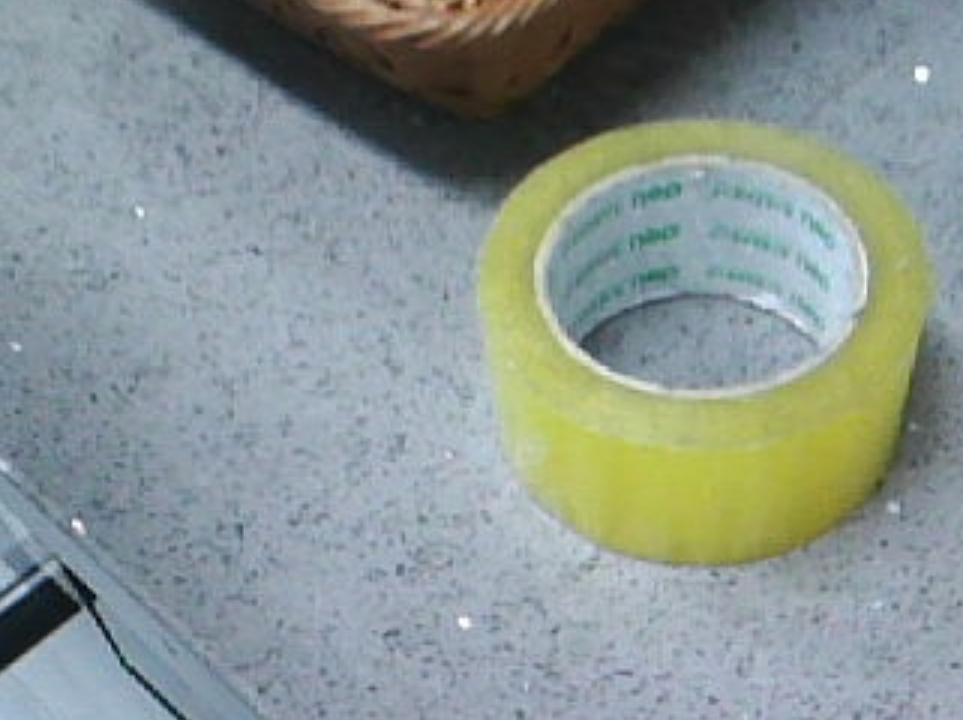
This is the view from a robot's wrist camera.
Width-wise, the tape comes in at 10.2 cm.
